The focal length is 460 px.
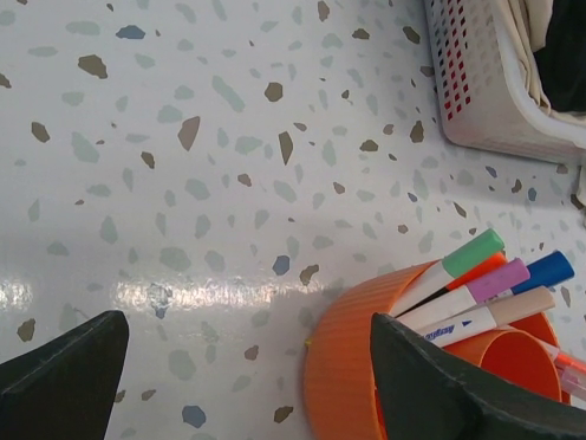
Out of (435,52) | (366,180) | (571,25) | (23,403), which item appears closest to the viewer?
(23,403)

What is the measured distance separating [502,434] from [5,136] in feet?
0.96

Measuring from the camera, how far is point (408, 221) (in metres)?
0.39

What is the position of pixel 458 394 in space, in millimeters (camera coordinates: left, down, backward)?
(-30, 31, -82)

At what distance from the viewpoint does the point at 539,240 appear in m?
0.46

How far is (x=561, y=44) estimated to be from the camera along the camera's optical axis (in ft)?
1.03

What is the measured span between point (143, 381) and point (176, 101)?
0.612 feet

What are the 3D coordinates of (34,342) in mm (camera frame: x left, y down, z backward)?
(142, 67, -243)

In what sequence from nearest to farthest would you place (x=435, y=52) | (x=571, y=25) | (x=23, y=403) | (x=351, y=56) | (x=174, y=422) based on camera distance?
(x=23, y=403)
(x=174, y=422)
(x=571, y=25)
(x=351, y=56)
(x=435, y=52)

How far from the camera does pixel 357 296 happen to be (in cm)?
28.4

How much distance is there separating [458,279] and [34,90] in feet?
0.91

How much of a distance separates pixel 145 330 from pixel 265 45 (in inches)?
9.25

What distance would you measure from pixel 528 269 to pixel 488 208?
0.662ft

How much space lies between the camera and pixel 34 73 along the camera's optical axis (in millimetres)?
281

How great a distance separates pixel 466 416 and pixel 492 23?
0.35 metres

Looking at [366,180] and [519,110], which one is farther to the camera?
[366,180]

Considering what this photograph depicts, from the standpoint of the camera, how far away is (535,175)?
0.48 metres

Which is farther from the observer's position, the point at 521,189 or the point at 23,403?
the point at 521,189

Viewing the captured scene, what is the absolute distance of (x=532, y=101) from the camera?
1.072ft

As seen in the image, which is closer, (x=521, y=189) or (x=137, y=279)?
(x=137, y=279)

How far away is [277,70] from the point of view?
1.204 feet

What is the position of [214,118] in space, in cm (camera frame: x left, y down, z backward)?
(5.6, -7.2, -33.0)

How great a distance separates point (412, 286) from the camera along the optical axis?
25.4 cm
